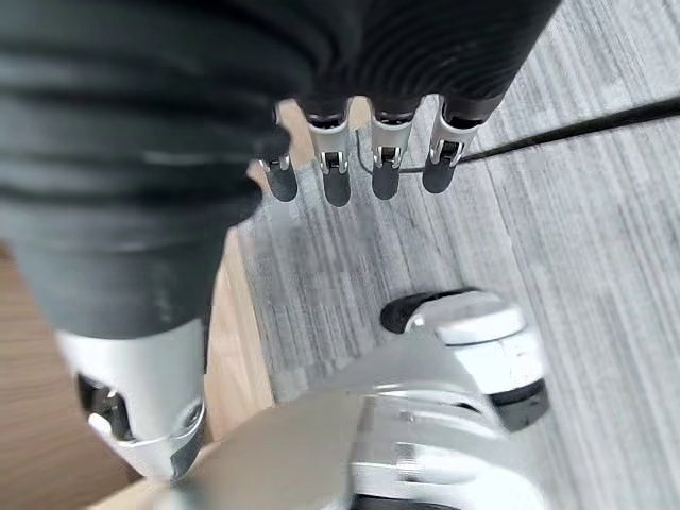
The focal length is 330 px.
The distance between the camera and the surface at 619,441 comes out to 0.50 meters.
The range from the camera to the surface at 522,445 is 0.54 meters.
For the surface at 447,54 versus the surface at 537,429, closer to the camera is the surface at 447,54.
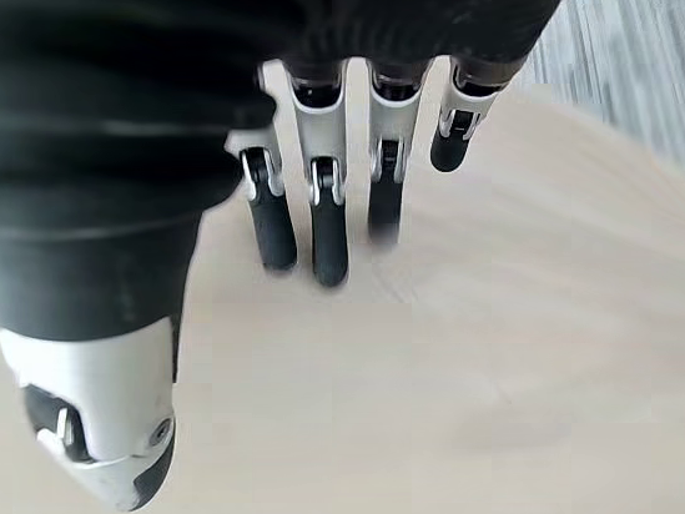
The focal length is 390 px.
The distance between the camera and the surface at 84,90 comes out to 0.04 meters.
The range from the camera to the surface at 290,237 is 0.18 meters.
For the surface at 376,8 versus the surface at 406,130, closer to the camera is the surface at 376,8.
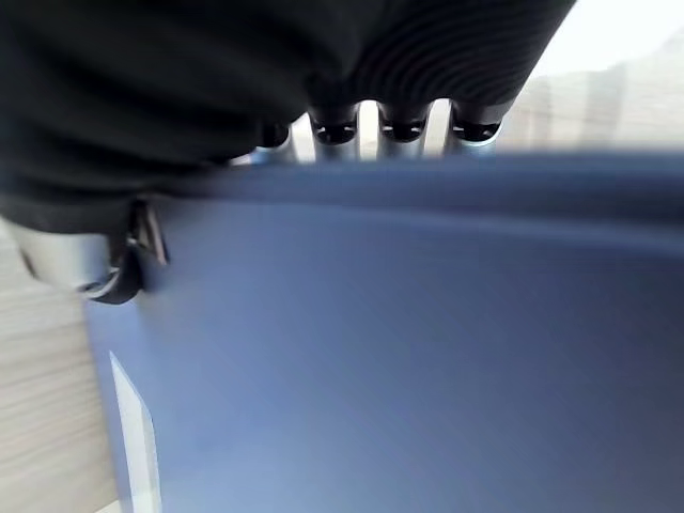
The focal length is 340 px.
The distance between the camera and the surface at 167,282 comes out to 0.10 meters.
The range from the camera to the surface at 218,142 is 0.07 meters.
For the surface at 40,218 versus the surface at 21,81, closer to the camera is the surface at 21,81.
